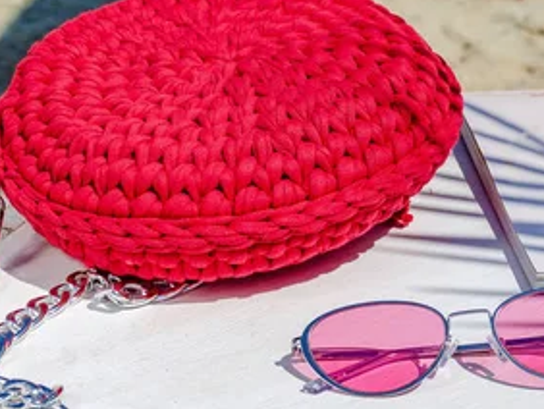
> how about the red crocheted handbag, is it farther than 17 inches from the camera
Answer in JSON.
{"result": true}
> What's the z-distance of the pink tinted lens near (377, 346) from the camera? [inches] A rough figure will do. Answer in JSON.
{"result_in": 33}
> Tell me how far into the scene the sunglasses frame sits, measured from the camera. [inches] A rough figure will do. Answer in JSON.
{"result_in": 33}
